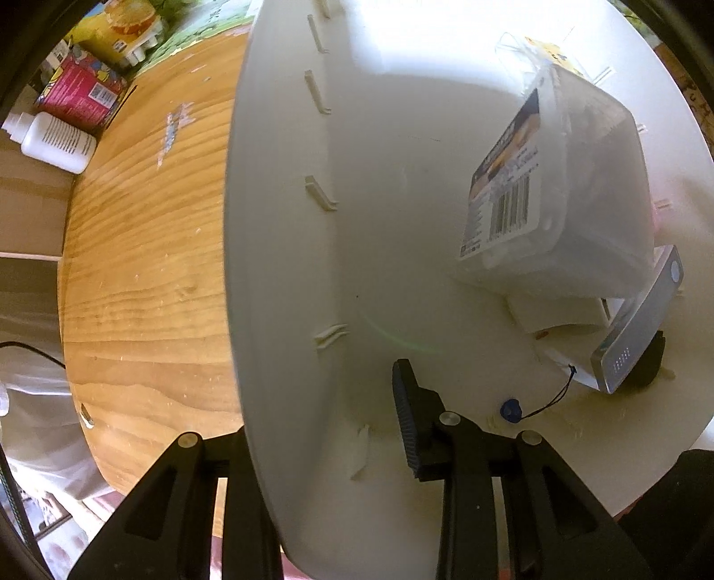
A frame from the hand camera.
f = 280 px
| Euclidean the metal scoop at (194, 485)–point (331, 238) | Not visible |
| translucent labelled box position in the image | (558, 192) |
